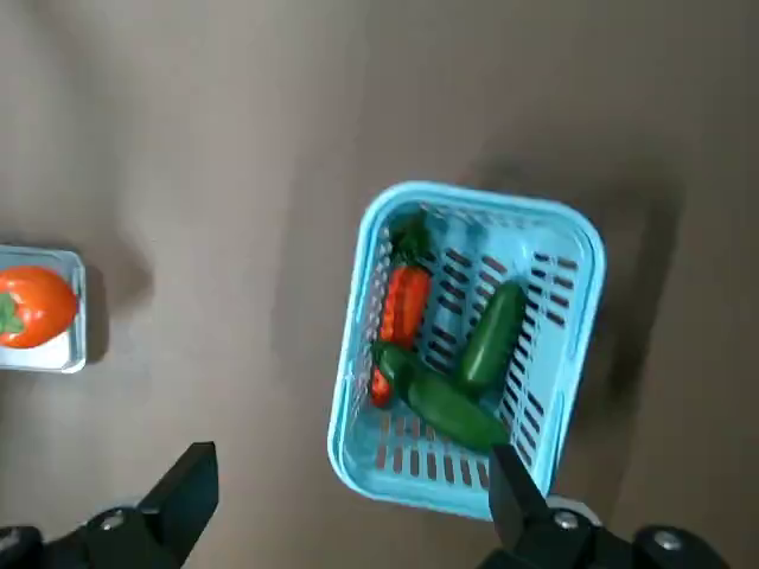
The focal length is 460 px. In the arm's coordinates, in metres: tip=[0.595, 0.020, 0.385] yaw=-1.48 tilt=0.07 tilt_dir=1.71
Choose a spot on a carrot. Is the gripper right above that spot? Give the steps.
Carrot: at (402, 311)
Going straight down, the gripper lands at: (395, 299)
Offset right in the picture ≈ 0.007 m
Offset up in the picture ≈ -0.013 m
Picture right, in the arm's axes = (cos(yaw), sin(yaw)) = (cos(-1.48), sin(-1.48)) = (0.091, -0.996)
Picture up, in the arm's axes = (-sin(yaw), cos(yaw)) = (0.996, 0.091)
Move = offset right × picture right + offset up × picture up = 0.007 × (0.091, -0.996) + (-0.013) × (0.996, 0.091) = (-0.012, -0.008) m
Target = tip + move = (0.595, 0.020) + (-0.012, -0.008) = (0.583, 0.012) m
Length of the move = √((-0.012)² + (-0.008)²) = 0.014 m
Lined up (within 0.02 m)? 0.014 < 0.02, so yes
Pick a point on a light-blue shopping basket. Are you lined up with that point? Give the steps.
Light-blue shopping basket: at (356, 343)
Going straight down, the gripper lands at: (395, 299)
Offset right in the picture ≈ -0.030 m
Offset up in the picture ≈ -0.023 m
Picture right, in the arm's axes = (cos(yaw), sin(yaw)) = (cos(-1.48), sin(-1.48)) = (0.091, -0.996)
Picture up, in the arm's axes = (-sin(yaw), cos(yaw)) = (0.996, 0.091)
Move = offset right × picture right + offset up × picture up = -0.030 × (0.091, -0.996) + (-0.023) × (0.996, 0.091) = (-0.026, 0.028) m
Target = tip + move = (0.595, 0.020) + (-0.026, 0.028) = (0.569, 0.048) m
Length of the move = √((-0.026)² + 0.028²) = 0.038 m
Lined up (within 0.02 m)? 0.038 ≥ 0.02, so no
